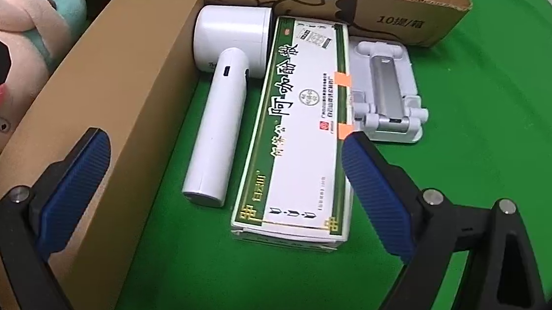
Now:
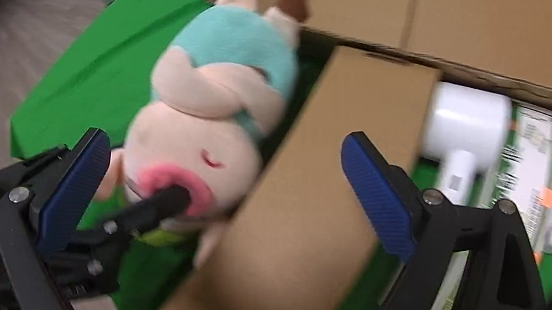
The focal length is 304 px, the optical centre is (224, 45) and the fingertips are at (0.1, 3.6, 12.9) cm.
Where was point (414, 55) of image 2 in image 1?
out of view
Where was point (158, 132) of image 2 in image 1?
out of view
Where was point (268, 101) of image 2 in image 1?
[53, 22]
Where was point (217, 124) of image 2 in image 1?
[13, 35]
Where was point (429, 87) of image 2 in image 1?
[192, 6]
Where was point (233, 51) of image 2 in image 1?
out of view
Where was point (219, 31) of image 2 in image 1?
out of view
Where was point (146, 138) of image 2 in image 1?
out of view
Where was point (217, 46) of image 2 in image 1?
out of view
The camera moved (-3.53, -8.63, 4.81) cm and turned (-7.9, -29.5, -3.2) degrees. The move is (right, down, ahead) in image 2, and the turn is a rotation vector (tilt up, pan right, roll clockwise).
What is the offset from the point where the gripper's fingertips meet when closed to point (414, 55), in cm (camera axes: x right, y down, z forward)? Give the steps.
Match in image 1: out of view, so can't triangulate
Depth by eye ≈ 18.2 cm
Right of the camera ≈ 13.3 cm
Down from the camera ≈ 0.7 cm
Offset = (right, down, depth) - fingertips = (13.3, 0.7, 18.2) - (0.1, 3.6, 12.9) = (13.2, -2.9, 5.3) cm
Would closing now pinch that exact spot? no
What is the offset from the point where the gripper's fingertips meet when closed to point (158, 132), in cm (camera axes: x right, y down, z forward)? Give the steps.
Match in image 1: out of view, so can't triangulate
Depth by eye ≈ 17.0 cm
Right of the camera ≈ -3.9 cm
Down from the camera ≈ 5.1 cm
Offset = (right, down, depth) - fingertips = (-3.9, 5.1, 17.0) - (0.1, 3.6, 12.9) = (-4.0, 1.5, 4.1) cm
Would closing now pinch that exact spot? no
